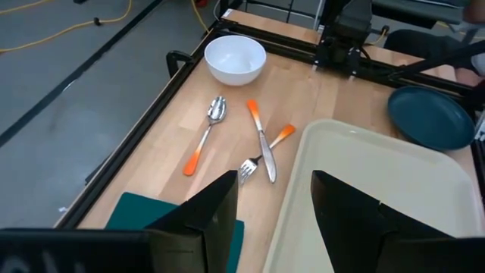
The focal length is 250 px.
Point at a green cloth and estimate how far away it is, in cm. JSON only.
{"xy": [139, 209], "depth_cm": 43.5}
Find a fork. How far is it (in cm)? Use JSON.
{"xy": [248, 167], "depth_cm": 48.8}
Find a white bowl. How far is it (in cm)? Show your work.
Location: (235, 54)
Endpoints: (206, 60), (265, 60)
Size in pixels = 265 - 206 = 59 px
Physical size: about 14.6 cm
Depth = focal length * physical size / size in pixels = 250 * 14.6 / 59 = 61.9 cm
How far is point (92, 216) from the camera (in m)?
0.43
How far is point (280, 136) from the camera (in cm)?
55.0
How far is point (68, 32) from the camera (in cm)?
208.9
